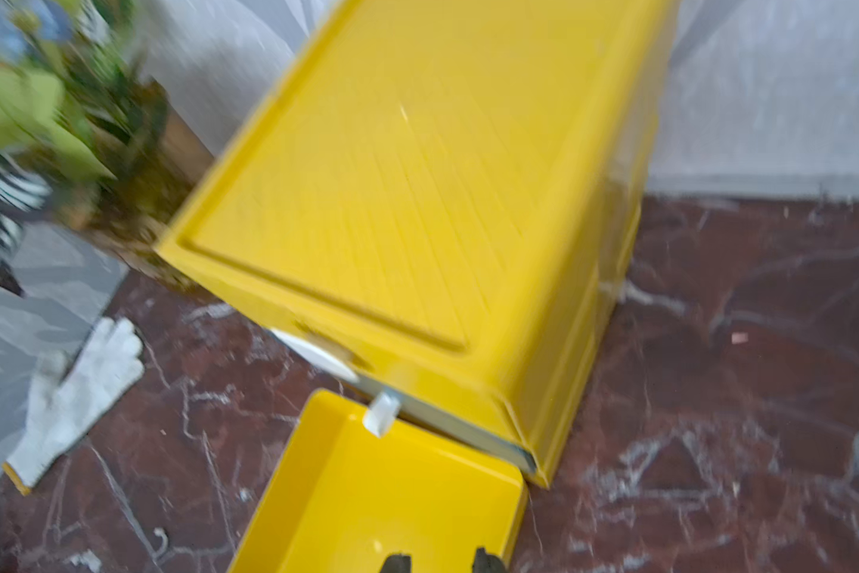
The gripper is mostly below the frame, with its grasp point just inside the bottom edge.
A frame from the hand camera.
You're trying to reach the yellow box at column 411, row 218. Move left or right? Left
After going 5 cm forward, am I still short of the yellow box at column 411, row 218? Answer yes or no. Yes
